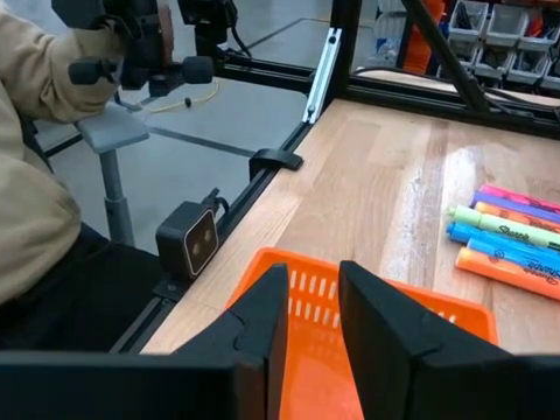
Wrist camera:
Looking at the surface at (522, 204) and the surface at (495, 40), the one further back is the surface at (495, 40).
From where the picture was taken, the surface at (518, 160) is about forty-nine centimetres away.
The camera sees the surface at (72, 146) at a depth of two hundred eleven centimetres.
